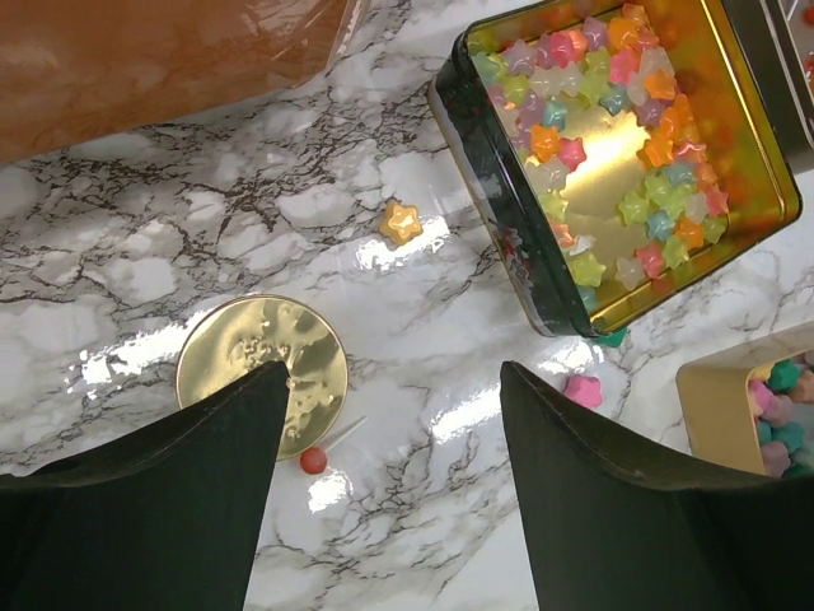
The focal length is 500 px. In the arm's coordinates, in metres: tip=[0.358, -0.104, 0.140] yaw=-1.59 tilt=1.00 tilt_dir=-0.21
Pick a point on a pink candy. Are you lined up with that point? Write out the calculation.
Pink candy: at (583, 388)
Going straight down, the gripper lands at: (338, 368)
Offset right in the image ≈ 0.144 m
Offset up in the image ≈ -0.013 m
Image right, in the arm's axes = (cos(yaw), sin(yaw)) = (cos(-1.59), sin(-1.59)) = (-0.019, -1.000)
Image up, in the arm's axes = (-sin(yaw), cos(yaw)) = (1.000, -0.019)
Move = offset right · image right + offset up · image up = 0.144 · (-0.019, -1.000) + (-0.013) · (1.000, -0.019) = (-0.016, -0.144) m
Goal = tip + move = (0.358, -0.104) + (-0.016, -0.144) = (0.342, -0.248) m
Length of the move = √((-0.016)² + (-0.144)²) = 0.145 m
Lined up (within 0.02 m)? 0.145 ≥ 0.02, so no
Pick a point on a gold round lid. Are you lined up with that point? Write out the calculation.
Gold round lid: at (256, 330)
Going straight down, the gripper lands at: (338, 368)
Offset right in the image ≈ -0.040 m
Offset up in the image ≈ 0.019 m
Image right, in the arm's axes = (cos(yaw), sin(yaw)) = (cos(-1.59), sin(-1.59)) = (-0.019, -1.000)
Image up, in the arm's axes = (-sin(yaw), cos(yaw)) = (1.000, -0.019)
Move = offset right · image right + offset up · image up = -0.040 · (-0.019, -1.000) + 0.019 · (1.000, -0.019) = (0.020, 0.040) m
Goal = tip + move = (0.358, -0.104) + (0.020, 0.040) = (0.378, -0.064) m
Length of the move = √(0.020² + 0.040²) = 0.045 m
Lined up (within 0.02 m)? 0.045 ≥ 0.02, so no
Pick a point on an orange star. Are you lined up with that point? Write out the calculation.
Orange star: at (400, 225)
Going straight down, the gripper lands at: (338, 368)
Offset right in the image ≈ 0.031 m
Offset up in the image ≈ 0.075 m
Image right, in the arm's axes = (cos(yaw), sin(yaw)) = (cos(-1.59), sin(-1.59)) = (-0.019, -1.000)
Image up, in the arm's axes = (-sin(yaw), cos(yaw)) = (1.000, -0.019)
Move = offset right · image right + offset up · image up = 0.031 · (-0.019, -1.000) + 0.075 · (1.000, -0.019) = (0.074, -0.032) m
Goal = tip + move = (0.358, -0.104) + (0.074, -0.032) = (0.432, -0.136) m
Length of the move = √(0.074² + (-0.032)²) = 0.081 m
Lined up (within 0.02 m)? 0.081 ≥ 0.02, so no
